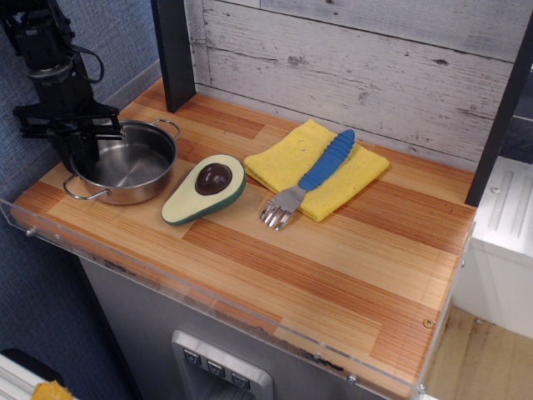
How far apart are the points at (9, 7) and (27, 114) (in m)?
0.115
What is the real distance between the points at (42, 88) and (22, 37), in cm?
4.7
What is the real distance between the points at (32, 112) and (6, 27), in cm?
8.5
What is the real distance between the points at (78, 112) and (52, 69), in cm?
4.6
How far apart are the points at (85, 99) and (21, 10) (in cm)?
10.3
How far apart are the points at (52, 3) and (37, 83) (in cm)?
7.3
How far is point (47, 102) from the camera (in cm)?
45.0
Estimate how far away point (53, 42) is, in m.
0.416
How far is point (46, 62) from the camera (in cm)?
42.5
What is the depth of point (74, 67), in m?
0.453
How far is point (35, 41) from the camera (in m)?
0.412
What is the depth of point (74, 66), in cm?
45.3
